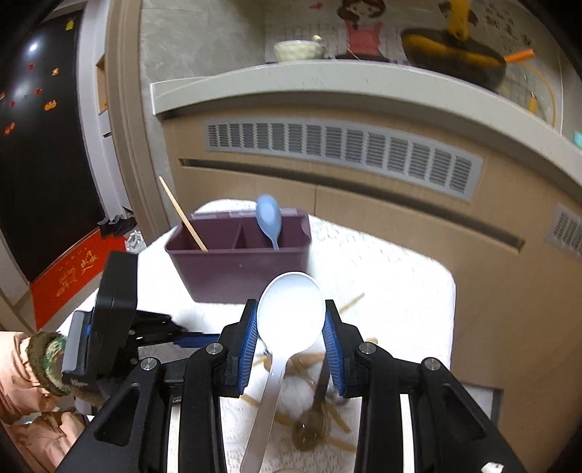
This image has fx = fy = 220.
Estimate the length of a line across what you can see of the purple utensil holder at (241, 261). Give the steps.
Real size ≈ 13.1 cm
Edge pixels: (236, 211), (241, 303)
Apparent size = √((241 - 236)² + (303 - 211)²) = 92 px
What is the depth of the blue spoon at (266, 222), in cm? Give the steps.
Real size ≈ 3.2 cm
Edge pixels: (257, 222), (281, 222)
Apparent size = 281 - 257 = 24 px
Distance from the camera = focal length × real size / apparent size = 220 × 3.2 / 24 = 29.3 cm
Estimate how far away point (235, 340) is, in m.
0.08
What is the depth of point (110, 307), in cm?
10.1
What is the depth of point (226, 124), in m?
0.44
